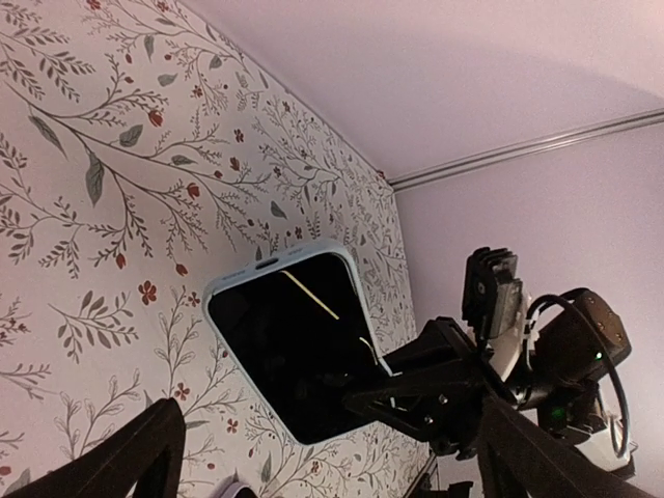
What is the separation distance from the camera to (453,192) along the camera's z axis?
89.4 cm

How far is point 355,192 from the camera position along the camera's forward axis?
65.8 cm

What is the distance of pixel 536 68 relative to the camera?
0.519 meters

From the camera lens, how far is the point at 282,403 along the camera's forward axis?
19.2cm

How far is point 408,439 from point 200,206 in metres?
0.607

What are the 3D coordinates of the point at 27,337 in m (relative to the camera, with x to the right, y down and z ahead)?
(-0.172, 0.053, 0.146)

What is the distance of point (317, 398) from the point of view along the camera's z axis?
197 millimetres

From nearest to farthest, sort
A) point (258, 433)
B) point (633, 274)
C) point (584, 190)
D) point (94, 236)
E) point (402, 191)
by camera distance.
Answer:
1. point (94, 236)
2. point (258, 433)
3. point (633, 274)
4. point (584, 190)
5. point (402, 191)

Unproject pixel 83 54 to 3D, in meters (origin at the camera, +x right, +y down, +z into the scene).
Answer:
(-0.193, -0.150, 0.205)

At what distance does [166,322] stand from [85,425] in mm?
101

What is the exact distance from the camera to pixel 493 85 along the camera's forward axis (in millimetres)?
571

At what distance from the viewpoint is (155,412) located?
0.265ft

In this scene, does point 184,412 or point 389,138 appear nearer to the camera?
point 184,412

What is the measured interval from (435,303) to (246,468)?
689 mm

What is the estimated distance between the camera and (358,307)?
0.172 meters

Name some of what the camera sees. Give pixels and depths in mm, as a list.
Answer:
- pale blue phone case (296, 358): 180 mm

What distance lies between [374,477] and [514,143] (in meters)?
0.820

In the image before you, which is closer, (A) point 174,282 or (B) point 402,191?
(A) point 174,282
